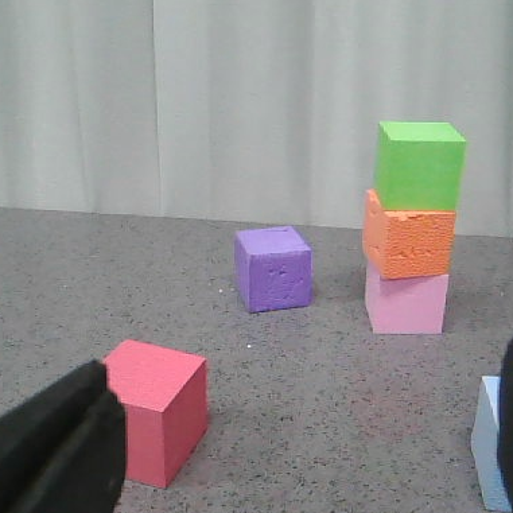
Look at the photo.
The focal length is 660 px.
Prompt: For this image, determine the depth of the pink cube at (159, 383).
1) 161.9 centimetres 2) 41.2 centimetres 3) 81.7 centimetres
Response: 2) 41.2 centimetres

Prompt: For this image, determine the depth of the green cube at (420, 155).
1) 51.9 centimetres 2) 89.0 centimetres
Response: 1) 51.9 centimetres

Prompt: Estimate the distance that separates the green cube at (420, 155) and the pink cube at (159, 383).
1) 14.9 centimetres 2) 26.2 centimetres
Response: 2) 26.2 centimetres

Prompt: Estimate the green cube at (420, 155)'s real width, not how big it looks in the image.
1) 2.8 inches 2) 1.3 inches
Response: 1) 2.8 inches

